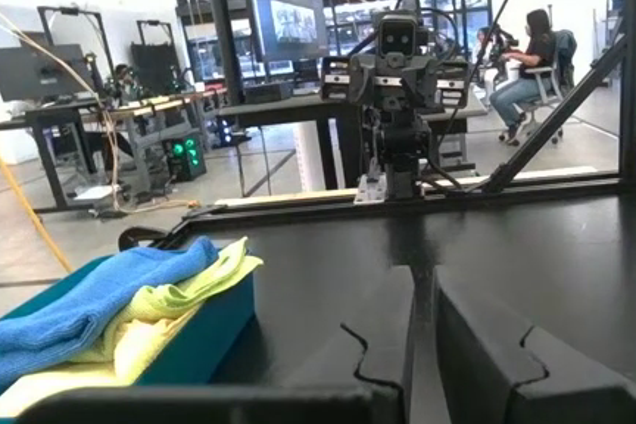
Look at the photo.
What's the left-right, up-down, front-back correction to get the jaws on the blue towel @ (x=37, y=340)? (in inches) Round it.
10 in to the left, 6 in down, 7 in forward
